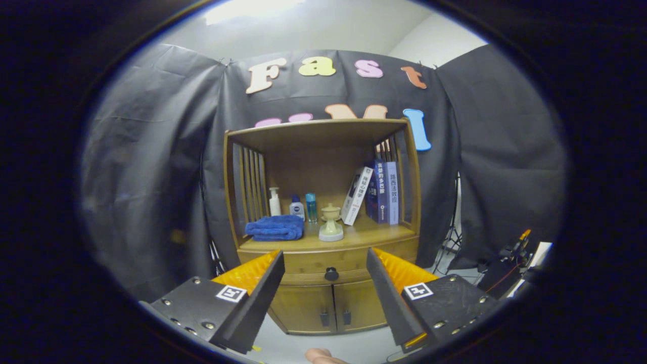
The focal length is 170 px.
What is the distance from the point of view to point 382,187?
0.57m

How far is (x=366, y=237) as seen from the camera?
0.47 metres

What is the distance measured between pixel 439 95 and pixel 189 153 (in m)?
1.67

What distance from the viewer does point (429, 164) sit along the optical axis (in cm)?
84.4

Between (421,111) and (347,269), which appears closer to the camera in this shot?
(347,269)

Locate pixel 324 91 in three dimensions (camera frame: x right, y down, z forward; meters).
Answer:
(-0.009, -0.649, 0.799)

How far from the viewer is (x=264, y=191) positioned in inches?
27.78

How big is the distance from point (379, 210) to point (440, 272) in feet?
3.65

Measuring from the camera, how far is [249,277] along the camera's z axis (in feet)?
0.29

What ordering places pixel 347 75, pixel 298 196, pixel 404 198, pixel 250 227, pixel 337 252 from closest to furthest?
1. pixel 337 252
2. pixel 250 227
3. pixel 404 198
4. pixel 298 196
5. pixel 347 75

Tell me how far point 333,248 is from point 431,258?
3.376 feet

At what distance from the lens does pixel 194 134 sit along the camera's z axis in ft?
1.97

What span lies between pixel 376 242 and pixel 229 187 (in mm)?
446

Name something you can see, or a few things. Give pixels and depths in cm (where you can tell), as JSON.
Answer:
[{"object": "folded blue towel", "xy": [275, 227], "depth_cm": 46.6}, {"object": "closed drawer", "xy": [329, 262], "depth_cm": 40.2}, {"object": "single wooden cabinet", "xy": [323, 222]}, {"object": "light stand", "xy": [451, 235], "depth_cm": 102.4}]

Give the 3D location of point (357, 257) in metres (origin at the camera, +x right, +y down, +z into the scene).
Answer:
(0.084, 0.210, 0.405)

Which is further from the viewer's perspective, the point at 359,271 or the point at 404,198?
the point at 404,198

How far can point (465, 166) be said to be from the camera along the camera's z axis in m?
0.86

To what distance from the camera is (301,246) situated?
436 mm
